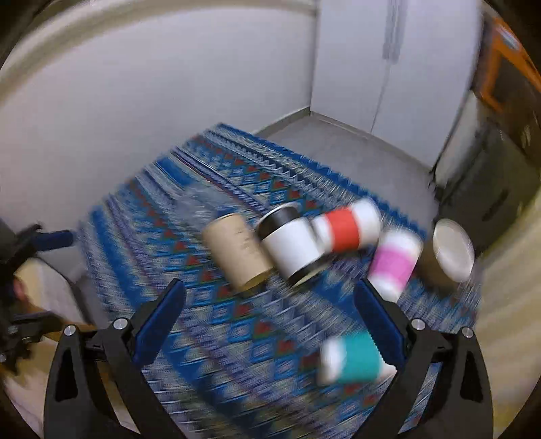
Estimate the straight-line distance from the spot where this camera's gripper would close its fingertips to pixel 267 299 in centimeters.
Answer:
14.5

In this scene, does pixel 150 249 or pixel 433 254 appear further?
pixel 150 249

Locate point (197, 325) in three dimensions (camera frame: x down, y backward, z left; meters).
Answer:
(0.133, -0.238, 0.092)

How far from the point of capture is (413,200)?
91.2 cm

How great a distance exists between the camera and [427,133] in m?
0.899

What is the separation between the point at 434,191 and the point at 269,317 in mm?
1252

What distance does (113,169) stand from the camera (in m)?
0.589

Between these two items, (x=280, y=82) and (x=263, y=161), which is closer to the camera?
(x=263, y=161)

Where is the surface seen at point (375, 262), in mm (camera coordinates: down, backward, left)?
(52, -252, -147)

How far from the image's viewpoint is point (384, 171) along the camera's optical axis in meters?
1.046

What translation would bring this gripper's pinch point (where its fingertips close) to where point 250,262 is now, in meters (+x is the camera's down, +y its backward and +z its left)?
(0.008, -0.106, 0.021)

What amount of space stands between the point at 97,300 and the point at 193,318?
7.38 inches

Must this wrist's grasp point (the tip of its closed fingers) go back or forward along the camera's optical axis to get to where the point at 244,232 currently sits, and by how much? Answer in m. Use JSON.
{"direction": "forward", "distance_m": 0.120}

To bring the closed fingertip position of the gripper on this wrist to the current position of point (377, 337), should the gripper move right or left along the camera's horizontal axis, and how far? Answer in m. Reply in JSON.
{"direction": "right", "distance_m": 0.051}

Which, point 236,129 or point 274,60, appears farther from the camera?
point 274,60

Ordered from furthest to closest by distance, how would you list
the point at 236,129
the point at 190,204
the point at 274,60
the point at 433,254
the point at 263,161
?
the point at 274,60 → the point at 236,129 → the point at 263,161 → the point at 190,204 → the point at 433,254

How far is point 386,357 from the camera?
65 mm

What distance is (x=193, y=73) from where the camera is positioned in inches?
24.14

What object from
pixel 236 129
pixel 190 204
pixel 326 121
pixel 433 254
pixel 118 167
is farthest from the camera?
pixel 326 121

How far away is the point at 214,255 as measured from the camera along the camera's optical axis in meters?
0.260

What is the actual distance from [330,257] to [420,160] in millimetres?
1286

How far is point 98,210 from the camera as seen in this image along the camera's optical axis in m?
0.361

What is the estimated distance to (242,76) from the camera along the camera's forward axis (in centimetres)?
79.6

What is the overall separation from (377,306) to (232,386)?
215mm

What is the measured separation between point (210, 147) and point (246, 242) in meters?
0.325

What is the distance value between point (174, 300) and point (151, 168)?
1.474ft

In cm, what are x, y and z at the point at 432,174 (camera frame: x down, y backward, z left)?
(-33.7, -103.1, -110.4)
